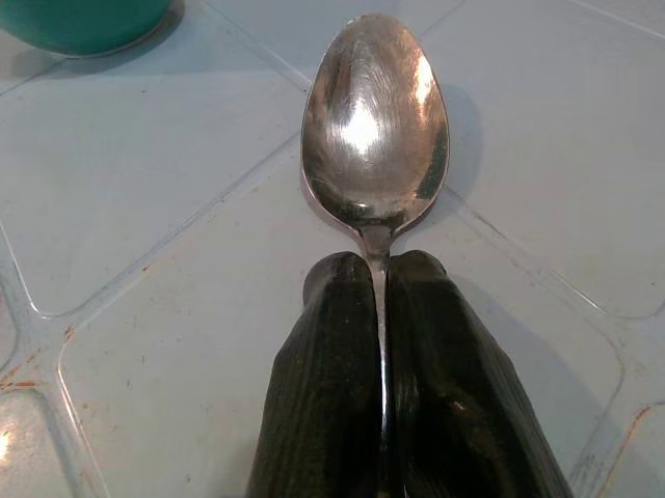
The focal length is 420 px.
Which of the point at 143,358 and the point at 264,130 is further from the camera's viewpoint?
the point at 264,130

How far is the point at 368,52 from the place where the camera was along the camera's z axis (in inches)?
4.58

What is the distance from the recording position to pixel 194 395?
0.314 feet

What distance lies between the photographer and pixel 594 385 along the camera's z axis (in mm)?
92

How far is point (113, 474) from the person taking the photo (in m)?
0.09

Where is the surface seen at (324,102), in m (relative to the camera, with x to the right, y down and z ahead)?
(-0.003, -0.039, 0.117)

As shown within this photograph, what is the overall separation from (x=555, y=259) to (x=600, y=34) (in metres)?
0.10

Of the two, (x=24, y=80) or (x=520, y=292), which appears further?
(x=24, y=80)

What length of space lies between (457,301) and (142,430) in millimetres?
73

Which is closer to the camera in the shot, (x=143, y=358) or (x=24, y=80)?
(x=143, y=358)

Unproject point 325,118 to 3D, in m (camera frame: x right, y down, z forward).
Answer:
(-0.003, -0.034, 0.117)

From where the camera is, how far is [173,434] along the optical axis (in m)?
0.09

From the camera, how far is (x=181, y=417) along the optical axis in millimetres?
93

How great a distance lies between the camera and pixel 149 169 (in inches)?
4.99

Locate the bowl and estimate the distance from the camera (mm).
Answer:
(88, 23), 143 mm

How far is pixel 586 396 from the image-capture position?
0.09 metres

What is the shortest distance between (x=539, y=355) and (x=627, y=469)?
2.5 centimetres

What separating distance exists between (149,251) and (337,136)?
6.0cm
